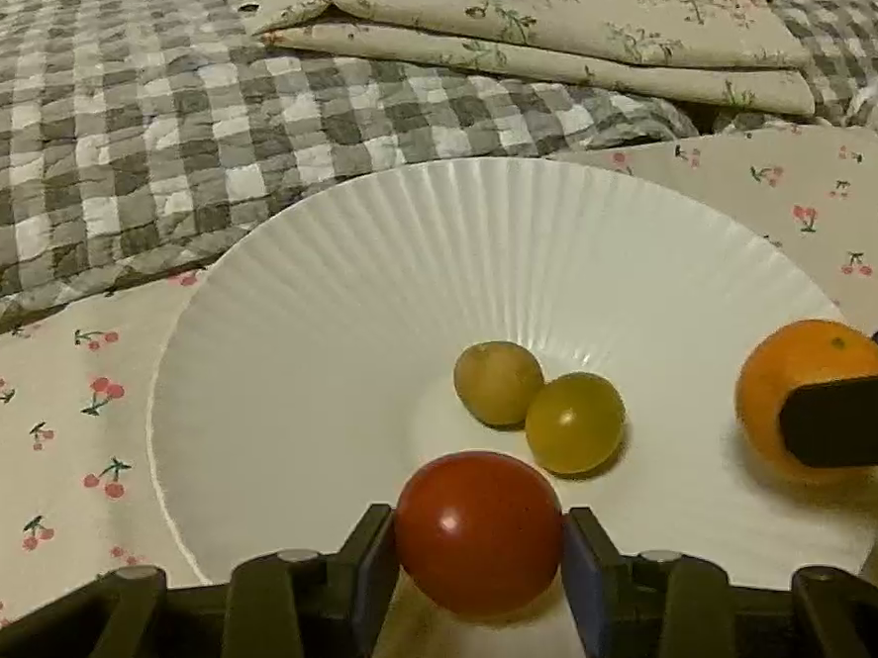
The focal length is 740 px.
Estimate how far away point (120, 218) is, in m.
0.271
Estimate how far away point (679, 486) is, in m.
0.212
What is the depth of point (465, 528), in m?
0.143
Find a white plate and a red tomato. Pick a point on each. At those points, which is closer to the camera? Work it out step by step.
White plate: at (301, 392), depth ≈ 21.9 cm
Red tomato: at (477, 530), depth ≈ 14.3 cm
Compare the depths: 14.3 < 21.9
Answer: red tomato
